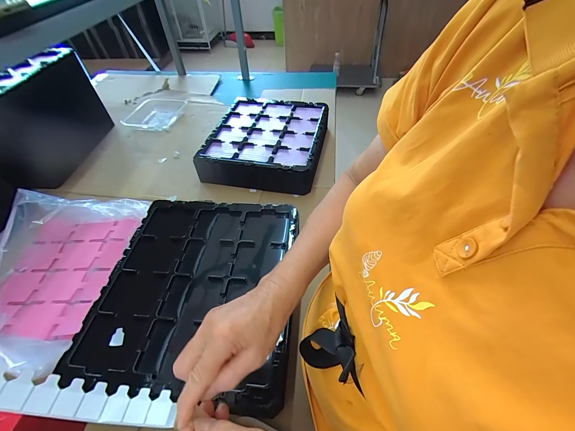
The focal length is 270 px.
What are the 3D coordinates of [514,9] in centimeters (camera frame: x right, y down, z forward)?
(14.8, -13.4, 17.8)

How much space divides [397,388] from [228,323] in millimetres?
152

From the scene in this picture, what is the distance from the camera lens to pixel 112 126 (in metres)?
1.057

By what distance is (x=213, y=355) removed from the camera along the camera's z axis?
9.79 inches

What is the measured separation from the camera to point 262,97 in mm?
1196

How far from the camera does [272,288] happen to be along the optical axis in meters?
0.303

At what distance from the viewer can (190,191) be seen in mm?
811

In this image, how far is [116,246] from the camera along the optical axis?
0.683m

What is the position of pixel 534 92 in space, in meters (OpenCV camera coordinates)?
(0.120, -0.060, 0.133)

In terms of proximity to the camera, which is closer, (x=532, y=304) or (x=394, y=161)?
(x=532, y=304)

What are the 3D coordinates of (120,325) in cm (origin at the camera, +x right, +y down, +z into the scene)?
(-28.0, 18.6, 46.0)

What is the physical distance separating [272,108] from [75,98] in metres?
0.630

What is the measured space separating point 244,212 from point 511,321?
512 millimetres

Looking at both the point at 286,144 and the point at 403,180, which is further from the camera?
the point at 286,144

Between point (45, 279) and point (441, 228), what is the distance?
0.815m

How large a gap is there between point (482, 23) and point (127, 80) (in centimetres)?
165.8

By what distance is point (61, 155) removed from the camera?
0.889 meters

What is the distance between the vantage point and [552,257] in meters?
0.130

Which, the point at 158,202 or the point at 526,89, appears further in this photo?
the point at 158,202

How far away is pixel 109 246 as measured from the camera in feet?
2.243

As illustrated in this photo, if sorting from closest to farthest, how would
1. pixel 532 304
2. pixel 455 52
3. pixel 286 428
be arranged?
pixel 532 304
pixel 455 52
pixel 286 428

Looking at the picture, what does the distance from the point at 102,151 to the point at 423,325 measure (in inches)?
43.07

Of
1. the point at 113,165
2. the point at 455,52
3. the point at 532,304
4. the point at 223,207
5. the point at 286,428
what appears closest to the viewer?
the point at 532,304
